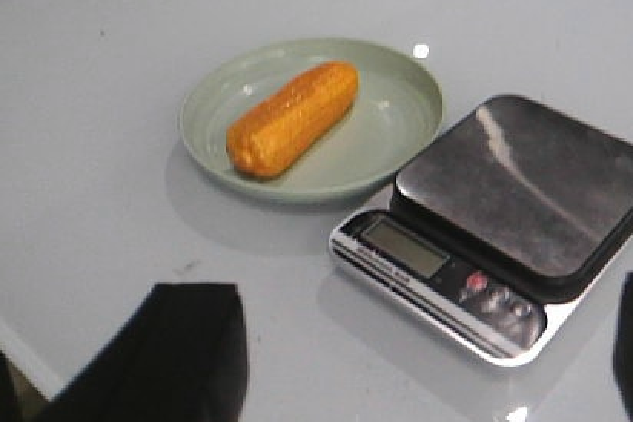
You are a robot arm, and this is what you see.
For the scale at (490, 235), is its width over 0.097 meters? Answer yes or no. Yes
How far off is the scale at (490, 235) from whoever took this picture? 44.5 centimeters
